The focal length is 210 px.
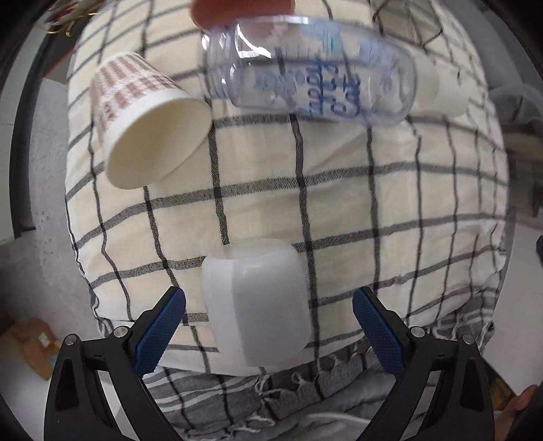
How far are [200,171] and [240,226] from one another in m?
0.05

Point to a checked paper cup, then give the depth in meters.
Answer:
(149, 126), 0.083 meters

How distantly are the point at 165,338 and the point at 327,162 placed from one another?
0.495ft

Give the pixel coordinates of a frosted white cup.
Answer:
(258, 305)

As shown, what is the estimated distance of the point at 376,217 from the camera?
0.507ft

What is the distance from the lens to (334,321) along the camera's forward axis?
6.93 inches

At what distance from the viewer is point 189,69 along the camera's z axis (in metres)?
0.12

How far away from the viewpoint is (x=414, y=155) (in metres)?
0.14

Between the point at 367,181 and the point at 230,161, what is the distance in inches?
4.14

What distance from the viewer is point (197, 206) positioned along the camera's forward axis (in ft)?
0.49

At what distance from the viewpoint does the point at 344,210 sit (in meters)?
0.15

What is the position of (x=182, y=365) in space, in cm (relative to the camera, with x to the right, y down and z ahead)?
(-9.5, 14.8, 17.8)

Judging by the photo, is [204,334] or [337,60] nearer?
[337,60]

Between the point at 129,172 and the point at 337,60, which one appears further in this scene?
the point at 129,172

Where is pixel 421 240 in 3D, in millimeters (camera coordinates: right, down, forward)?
(146, 9, 161)

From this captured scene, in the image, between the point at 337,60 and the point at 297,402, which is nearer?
the point at 337,60

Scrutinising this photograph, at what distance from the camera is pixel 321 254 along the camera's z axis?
0.525ft

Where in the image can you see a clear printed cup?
(312,71)

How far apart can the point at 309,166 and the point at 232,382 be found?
237 mm

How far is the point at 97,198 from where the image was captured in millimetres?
142
